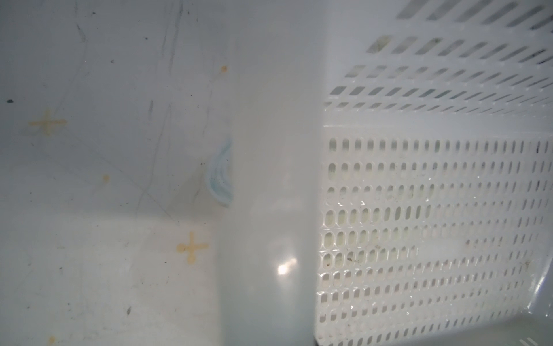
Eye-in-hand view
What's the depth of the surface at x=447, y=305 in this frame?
Around 7.2 inches.
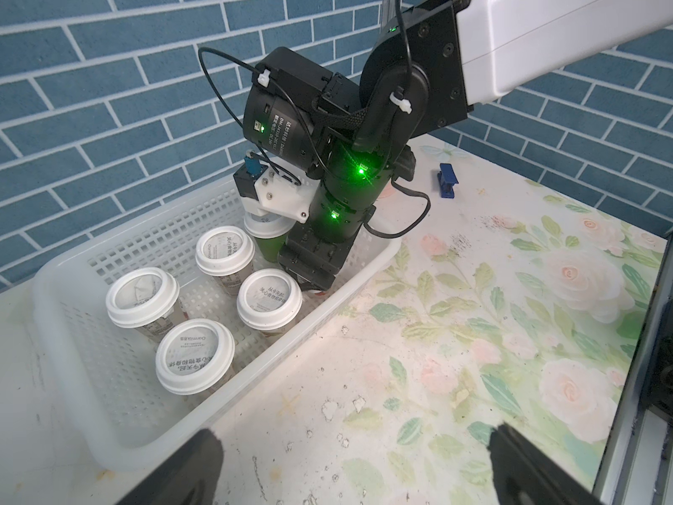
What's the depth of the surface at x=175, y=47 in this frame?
Around 18.7 inches.
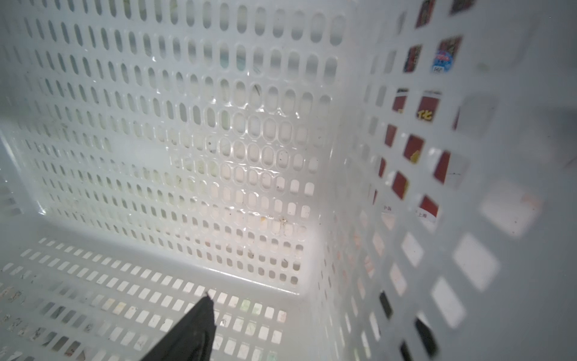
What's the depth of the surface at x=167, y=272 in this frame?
Around 8.5 inches.
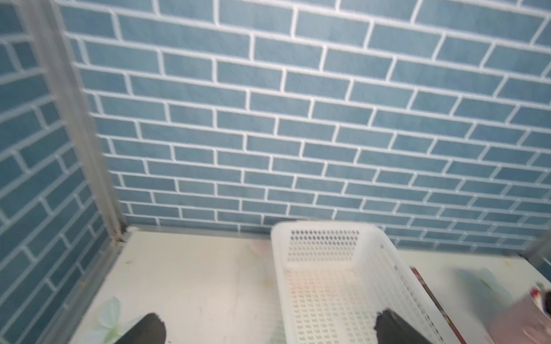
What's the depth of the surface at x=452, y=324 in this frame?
Around 18.4 inches.
